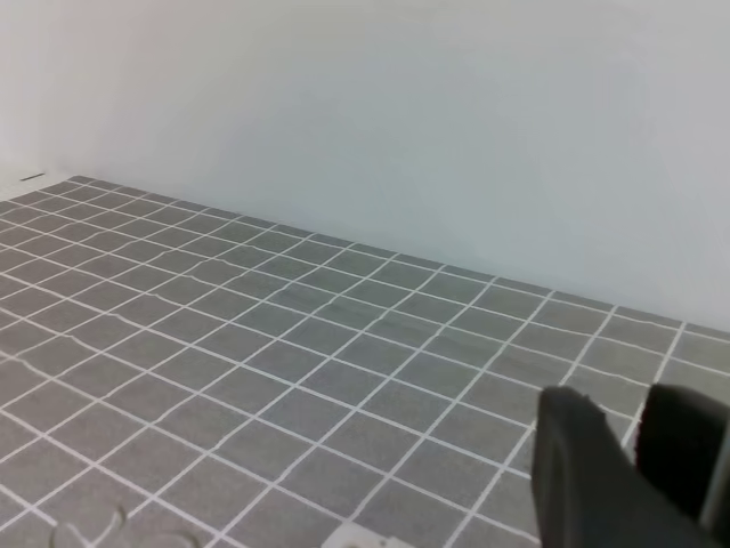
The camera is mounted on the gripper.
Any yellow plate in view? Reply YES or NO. NO
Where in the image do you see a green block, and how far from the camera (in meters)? Not in this picture
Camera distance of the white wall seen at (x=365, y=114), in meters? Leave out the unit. 0.604
